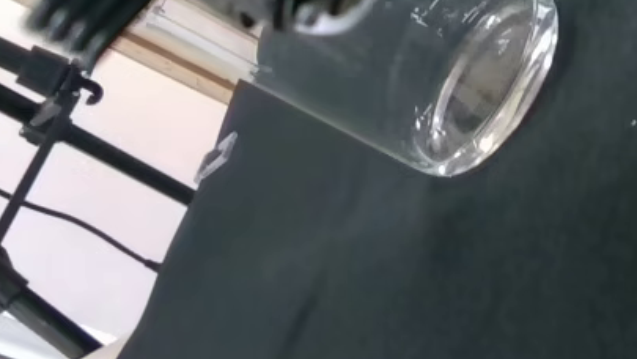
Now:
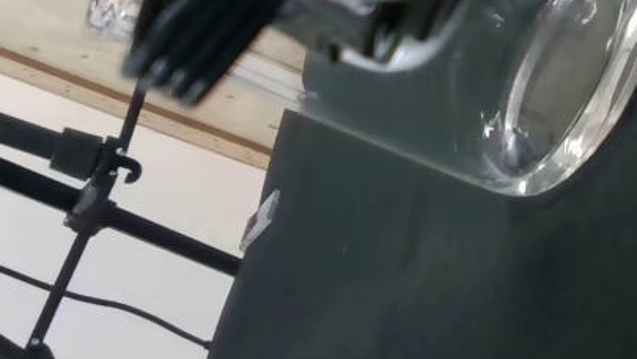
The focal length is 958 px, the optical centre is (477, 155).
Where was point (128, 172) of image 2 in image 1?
[90, 94]
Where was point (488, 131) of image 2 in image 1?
[419, 122]
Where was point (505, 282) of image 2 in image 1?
[419, 239]
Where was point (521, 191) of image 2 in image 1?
[440, 172]
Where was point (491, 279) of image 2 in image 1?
[409, 236]
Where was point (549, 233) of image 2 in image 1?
[455, 206]
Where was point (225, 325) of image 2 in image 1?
[177, 247]
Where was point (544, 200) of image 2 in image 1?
[457, 180]
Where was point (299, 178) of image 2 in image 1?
[253, 130]
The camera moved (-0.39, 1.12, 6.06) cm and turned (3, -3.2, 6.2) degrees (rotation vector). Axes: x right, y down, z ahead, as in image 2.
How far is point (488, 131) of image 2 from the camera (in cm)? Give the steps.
Match in image 1: (419, 122)
Lens distortion: small
Corrected for the turn = (419, 122) rotated by (-3, 3.2, -6.2) degrees = (472, 176)
Disparity in y = 176 - 131 = 45 px
Pixels from centre = 176 - 155 = 21 px
Depth = (focal length × move down - pixels from centre × move ahead) / disparity = (958 × 1.12 - 21 × 6.06) / 45 = (1072.96 - 127.26) / 45 = 945.7 / 45 = 21.0 cm
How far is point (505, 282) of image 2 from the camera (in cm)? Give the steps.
Match in image 1: (419, 239)
Lens distortion: small
Corrected for the turn = (419, 239) rotated by (-3, 3.2, -6.2) degrees = (484, 292)
Disparity in x = 484 - 505 = -21 px
Pixels from centre = 484 - 477 = 7 px
Depth = (focal length × move right - pixels from centre × move ahead) / disparity = (958 × (-0.39) - 7 × 6.06) / (-21) = (-373.62 - 42.42) / (-21) = -416.04 / (-21) = 19.8 cm
